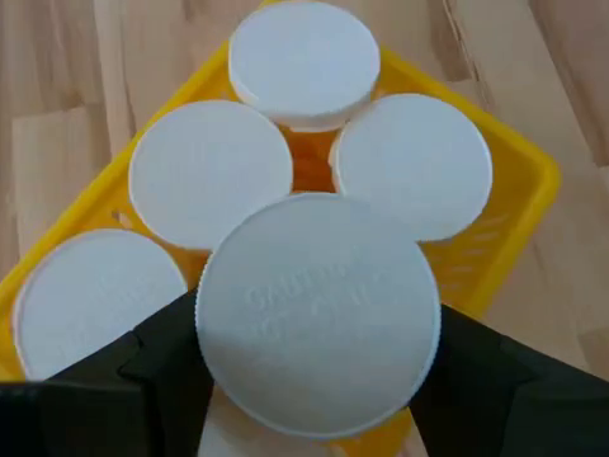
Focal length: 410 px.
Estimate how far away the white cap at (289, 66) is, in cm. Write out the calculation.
Actual size ≈ 4.5 cm
Endpoints: (229, 66), (379, 66)
Apparent size = 379 − 229 = 150 px
Distance = focal length × actual size ÷ apparent size = 410 × 4.5 ÷ 150 = 12.3 cm
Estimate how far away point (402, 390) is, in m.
0.07
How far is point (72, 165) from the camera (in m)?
0.18
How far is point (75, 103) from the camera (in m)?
0.19
